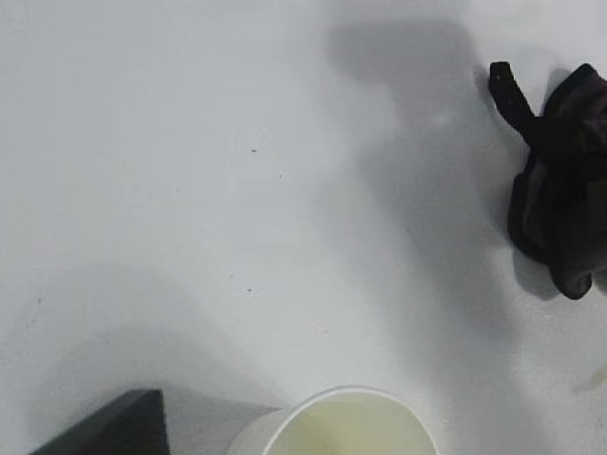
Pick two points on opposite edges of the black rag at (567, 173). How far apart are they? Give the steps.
Physical size: about 12.9 cm
Opposite edges: (563, 80), (573, 299)
Size in the image = sqrt((573 - 563)^2 + (299 - 80)^2) = 219 px
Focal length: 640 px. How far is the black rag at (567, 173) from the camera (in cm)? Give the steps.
Depth = focal length * physical size / size in the image = 640 * 12.9 / 219 = 37.7 cm
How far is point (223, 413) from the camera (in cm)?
26.8
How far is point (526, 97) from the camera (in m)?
0.367
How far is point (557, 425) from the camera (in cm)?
34.3
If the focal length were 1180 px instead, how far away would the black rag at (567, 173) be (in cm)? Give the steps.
Depth = focal length * physical size / size in the image = 1180 * 12.9 / 219 = 69.5 cm
